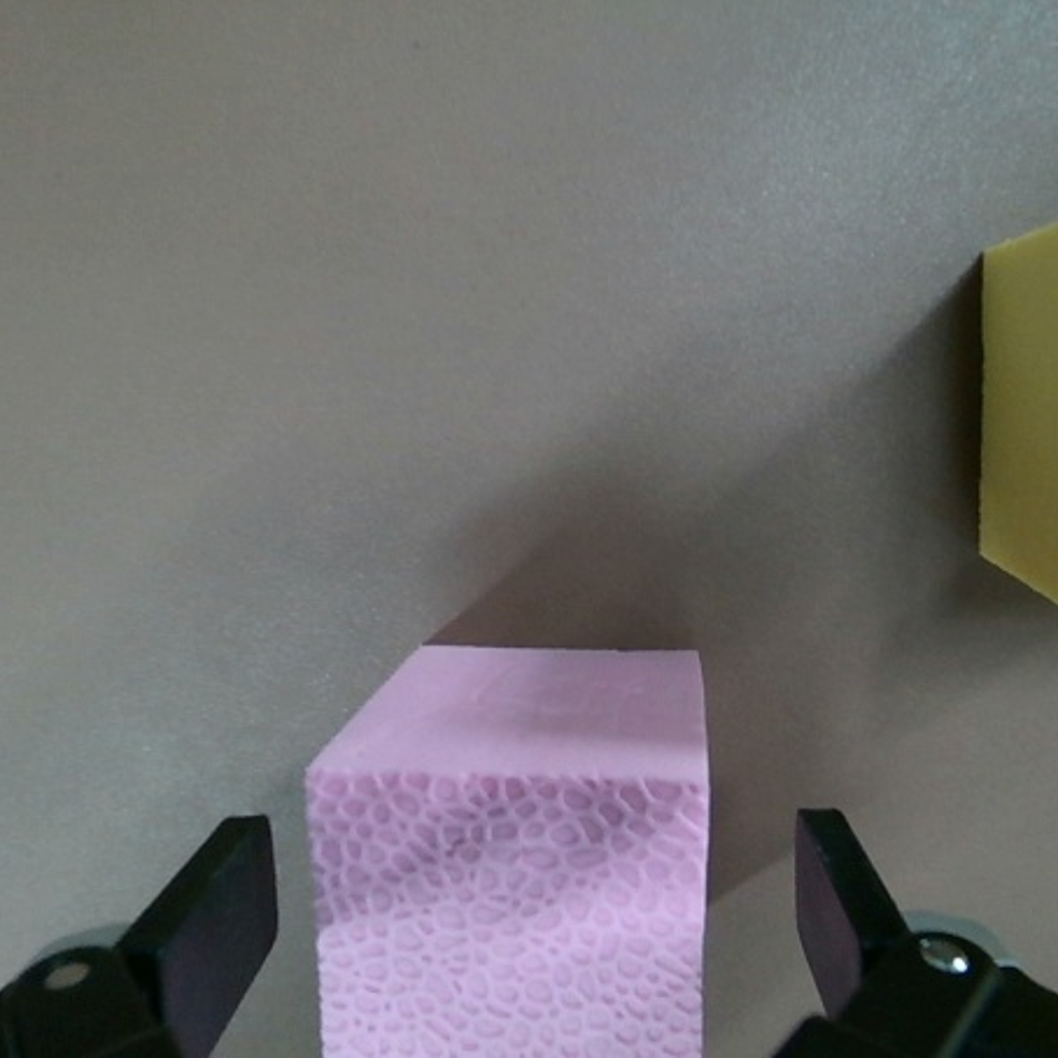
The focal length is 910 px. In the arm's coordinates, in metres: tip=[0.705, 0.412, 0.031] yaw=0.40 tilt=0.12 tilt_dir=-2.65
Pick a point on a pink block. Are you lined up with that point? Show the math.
Pink block: at (509, 807)
Spot straight below the gripper: (536, 830)
Error right in the image: about 0.003 m
Error up in the image: about 0.022 m
Image right, in the arm's axes = (cos(yaw), sin(yaw)) = (cos(0.40), sin(0.40)) = (0.921, 0.389)
Image up, in the arm's axes = (-sin(yaw), cos(yaw)) = (-0.389, 0.921)
Move = error right * image right + error up * image up = 0.003 * (0.921, 0.389) + 0.022 * (-0.389, 0.921) = (-0.006, 0.021) m
Target = tip + move = (0.705, 0.412) + (-0.006, 0.021) = (0.699, 0.433) m
Distance to move = sqrt((-0.006)^2 + 0.021^2) = 0.022 m
Lined up (within 0.02 m)? 0.022 >= 0.02, so no
